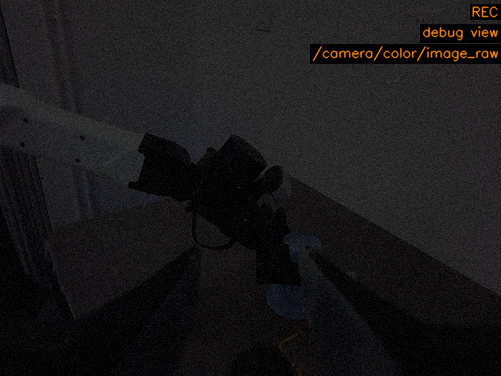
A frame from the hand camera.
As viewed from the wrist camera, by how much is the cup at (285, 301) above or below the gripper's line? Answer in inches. 10.7 inches down.
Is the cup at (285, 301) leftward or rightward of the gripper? Right.
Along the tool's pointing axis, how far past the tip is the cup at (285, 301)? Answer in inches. About 12.5 inches.
